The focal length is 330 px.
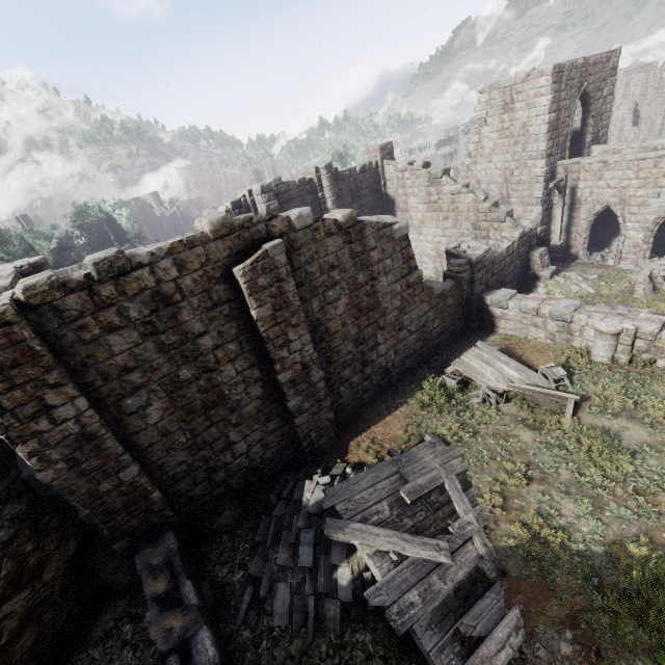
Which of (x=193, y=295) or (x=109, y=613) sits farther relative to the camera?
(x=109, y=613)

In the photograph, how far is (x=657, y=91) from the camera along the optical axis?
128ft

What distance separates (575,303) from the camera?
11.9 metres

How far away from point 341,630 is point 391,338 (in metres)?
8.13

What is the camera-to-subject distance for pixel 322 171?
1858cm

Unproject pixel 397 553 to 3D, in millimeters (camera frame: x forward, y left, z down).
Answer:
(6566, -1283, 4361)

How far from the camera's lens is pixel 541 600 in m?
6.16

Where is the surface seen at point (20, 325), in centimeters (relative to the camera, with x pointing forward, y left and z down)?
(554, 520, -11)

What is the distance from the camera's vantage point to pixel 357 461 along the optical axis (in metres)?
10.1

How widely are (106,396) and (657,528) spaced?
1153 cm

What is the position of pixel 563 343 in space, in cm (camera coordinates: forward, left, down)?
(1238, -861, 41)

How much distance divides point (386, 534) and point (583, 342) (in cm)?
978

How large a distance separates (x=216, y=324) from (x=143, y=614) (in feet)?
23.1

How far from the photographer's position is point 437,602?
6.06m

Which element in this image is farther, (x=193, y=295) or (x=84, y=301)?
(x=193, y=295)

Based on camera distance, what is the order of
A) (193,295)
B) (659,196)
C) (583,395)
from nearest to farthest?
(193,295) < (583,395) < (659,196)

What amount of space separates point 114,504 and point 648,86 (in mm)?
63240

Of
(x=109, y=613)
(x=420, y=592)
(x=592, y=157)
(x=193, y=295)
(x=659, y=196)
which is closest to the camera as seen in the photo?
(x=420, y=592)

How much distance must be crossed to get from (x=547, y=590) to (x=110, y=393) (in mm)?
9431

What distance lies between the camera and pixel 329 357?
34.4 ft

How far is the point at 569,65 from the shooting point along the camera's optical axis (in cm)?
1670

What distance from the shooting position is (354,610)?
6738 millimetres

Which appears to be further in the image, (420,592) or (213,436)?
(213,436)
